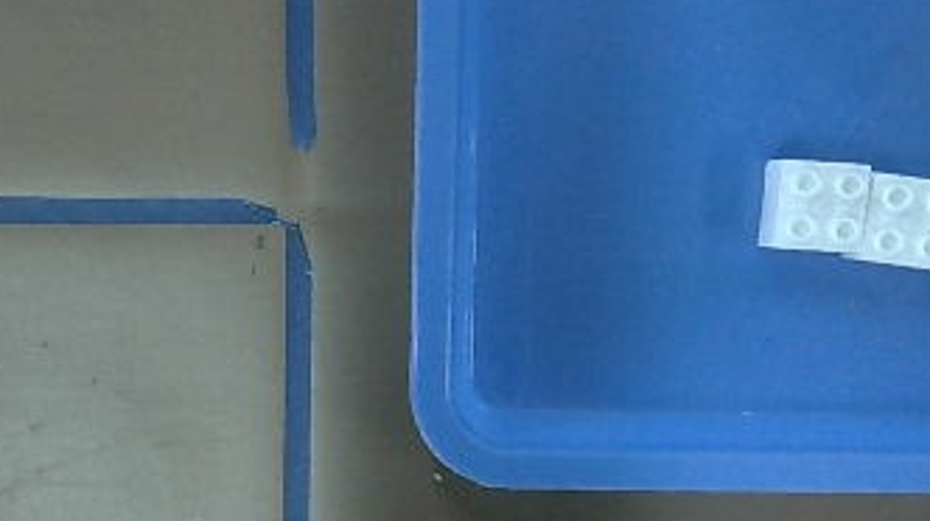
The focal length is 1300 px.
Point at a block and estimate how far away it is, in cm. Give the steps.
Pixel: (816, 203)
Edges: (763, 202), (863, 209)
Span in pixels = sqrt((863 - 763)^2 + (209 - 202)^2) = 100 px
True span ≈ 3.5 cm
Depth = focal length * true span / span in pixels = 1300 * 3.5 / 100 = 45.5 cm
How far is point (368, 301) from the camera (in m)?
0.50
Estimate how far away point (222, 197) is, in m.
0.49
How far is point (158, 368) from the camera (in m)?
0.50
